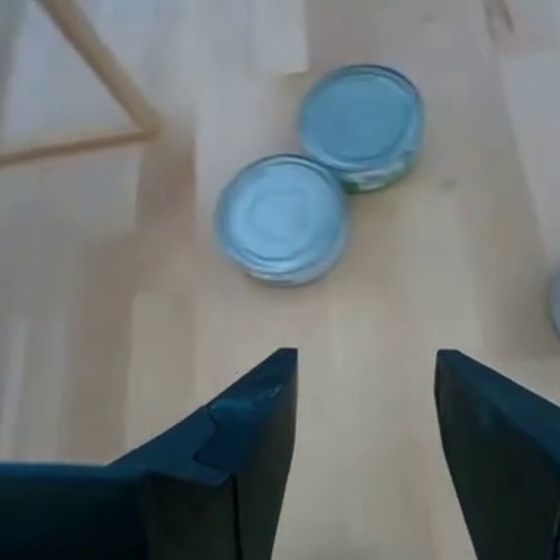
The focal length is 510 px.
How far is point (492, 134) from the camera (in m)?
0.352
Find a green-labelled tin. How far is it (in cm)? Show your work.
Pixel: (363, 103)
Endpoints: (360, 66), (360, 192)
Span in pixels = 192 - 66 = 126 px
Actual span ≈ 8.9 cm
Depth = focal length × actual span / span in pixels = 510 × 8.9 / 126 = 36.0 cm
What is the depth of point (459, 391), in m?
0.089
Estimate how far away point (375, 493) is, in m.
0.291
